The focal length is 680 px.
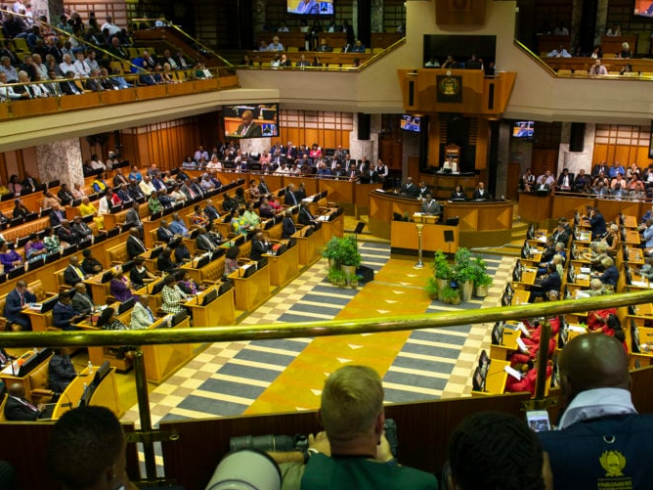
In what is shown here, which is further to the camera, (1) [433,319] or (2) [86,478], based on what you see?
(1) [433,319]

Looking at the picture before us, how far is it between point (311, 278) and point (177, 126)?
499 inches

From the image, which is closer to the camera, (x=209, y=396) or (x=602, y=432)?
(x=602, y=432)

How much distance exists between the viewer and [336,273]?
532 inches

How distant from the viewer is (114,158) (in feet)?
73.6

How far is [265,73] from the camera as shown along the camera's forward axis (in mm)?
21600

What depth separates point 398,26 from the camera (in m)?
24.5

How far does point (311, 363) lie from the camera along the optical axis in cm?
994

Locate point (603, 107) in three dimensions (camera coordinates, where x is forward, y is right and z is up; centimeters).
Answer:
(1802, 758, 378)

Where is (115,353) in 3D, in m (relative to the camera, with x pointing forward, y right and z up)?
(9.66, -2.92, -1.52)

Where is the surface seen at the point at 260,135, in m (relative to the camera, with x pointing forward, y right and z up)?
(21.01, -1.99, 3.33)

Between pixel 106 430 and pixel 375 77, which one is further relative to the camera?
pixel 375 77

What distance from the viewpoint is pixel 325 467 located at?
5.58 ft

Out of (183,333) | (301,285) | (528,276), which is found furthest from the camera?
(301,285)

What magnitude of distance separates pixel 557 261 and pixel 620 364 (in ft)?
34.1

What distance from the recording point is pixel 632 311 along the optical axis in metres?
9.29

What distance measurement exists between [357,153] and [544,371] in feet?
70.3

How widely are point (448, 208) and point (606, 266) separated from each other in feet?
17.5

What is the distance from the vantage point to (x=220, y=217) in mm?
16475

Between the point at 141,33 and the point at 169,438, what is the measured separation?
2405 centimetres

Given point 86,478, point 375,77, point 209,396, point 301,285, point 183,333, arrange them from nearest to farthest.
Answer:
point 86,478
point 183,333
point 209,396
point 301,285
point 375,77

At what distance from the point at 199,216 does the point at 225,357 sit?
6253mm

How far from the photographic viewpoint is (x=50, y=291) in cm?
1204
